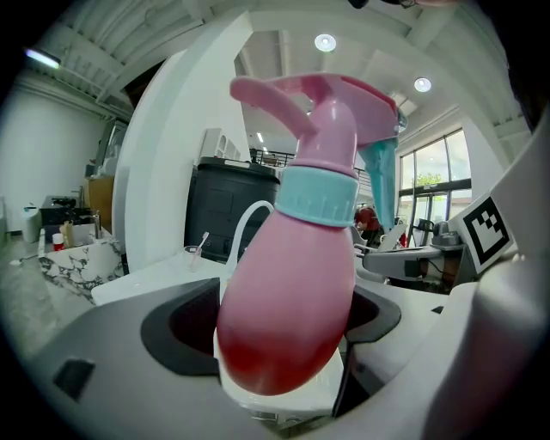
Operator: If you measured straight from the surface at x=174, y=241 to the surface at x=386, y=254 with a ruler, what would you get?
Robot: 79.7 centimetres
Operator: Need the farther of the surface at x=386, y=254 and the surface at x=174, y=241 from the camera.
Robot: The surface at x=174, y=241
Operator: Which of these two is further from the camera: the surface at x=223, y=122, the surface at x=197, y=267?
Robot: The surface at x=223, y=122
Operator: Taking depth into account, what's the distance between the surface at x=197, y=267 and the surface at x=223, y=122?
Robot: 253.0 centimetres
